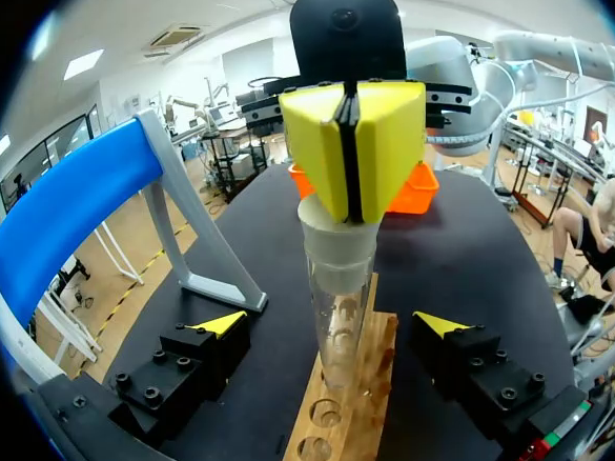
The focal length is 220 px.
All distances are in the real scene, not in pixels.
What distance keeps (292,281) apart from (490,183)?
2.44 metres

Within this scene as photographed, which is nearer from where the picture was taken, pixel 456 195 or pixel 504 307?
pixel 504 307

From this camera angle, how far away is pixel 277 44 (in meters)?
3.97

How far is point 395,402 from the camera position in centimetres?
16.4

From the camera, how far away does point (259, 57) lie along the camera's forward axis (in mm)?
4260

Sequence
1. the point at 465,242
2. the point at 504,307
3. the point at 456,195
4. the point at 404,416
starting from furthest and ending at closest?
the point at 456,195 > the point at 465,242 > the point at 504,307 > the point at 404,416

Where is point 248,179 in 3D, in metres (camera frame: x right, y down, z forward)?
(-0.686, -0.586, 2.476)

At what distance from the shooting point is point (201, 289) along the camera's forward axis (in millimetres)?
310

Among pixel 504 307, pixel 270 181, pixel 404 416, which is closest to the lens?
pixel 404 416

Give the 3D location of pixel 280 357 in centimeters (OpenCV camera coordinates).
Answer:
(-3.5, 14.6, 22.8)

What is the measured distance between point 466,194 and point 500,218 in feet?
0.39

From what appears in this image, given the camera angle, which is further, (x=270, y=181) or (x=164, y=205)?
(x=270, y=181)

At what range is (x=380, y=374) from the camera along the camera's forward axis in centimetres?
18.0

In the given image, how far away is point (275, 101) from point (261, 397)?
0.27 meters

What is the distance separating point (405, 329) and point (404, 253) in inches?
5.41

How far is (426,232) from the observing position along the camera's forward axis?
36.5cm

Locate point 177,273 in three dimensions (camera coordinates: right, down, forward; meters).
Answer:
(-0.211, 0.067, 0.311)

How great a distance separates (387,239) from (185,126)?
5314 millimetres

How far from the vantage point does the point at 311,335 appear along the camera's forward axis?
247 millimetres

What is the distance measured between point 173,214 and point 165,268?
1.00 metres

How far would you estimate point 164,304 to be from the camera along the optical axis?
30.4cm

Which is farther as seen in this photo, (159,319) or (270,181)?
(270,181)

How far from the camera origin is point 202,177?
3.05 meters
